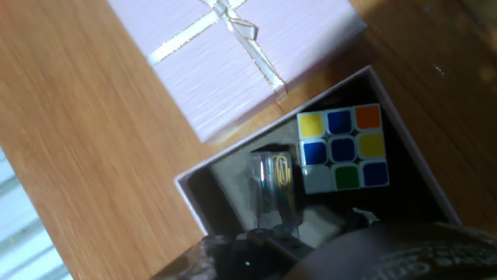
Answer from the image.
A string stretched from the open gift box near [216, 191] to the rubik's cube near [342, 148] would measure 11.2cm.
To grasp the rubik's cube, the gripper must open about 5.4cm.
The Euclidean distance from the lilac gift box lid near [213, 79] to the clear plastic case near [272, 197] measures 9.9cm.
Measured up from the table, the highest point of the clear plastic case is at 4.9cm.
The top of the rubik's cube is 5.9cm above the table.
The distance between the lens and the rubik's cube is 23.3cm.
